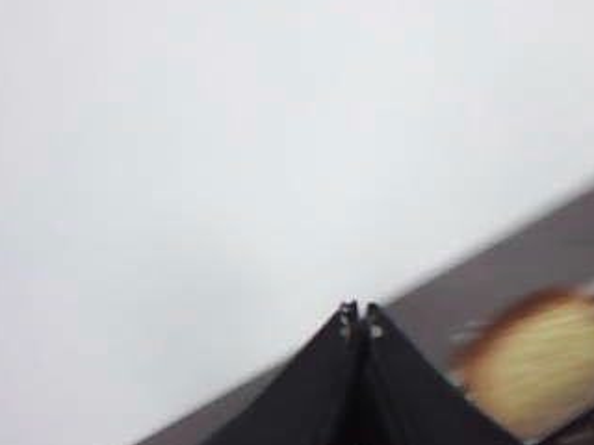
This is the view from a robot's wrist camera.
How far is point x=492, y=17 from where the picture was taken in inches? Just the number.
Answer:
33.7
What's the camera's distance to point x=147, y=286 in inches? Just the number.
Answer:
33.2
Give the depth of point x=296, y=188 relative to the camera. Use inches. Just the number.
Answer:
33.8
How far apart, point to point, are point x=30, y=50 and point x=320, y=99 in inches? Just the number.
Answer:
10.6
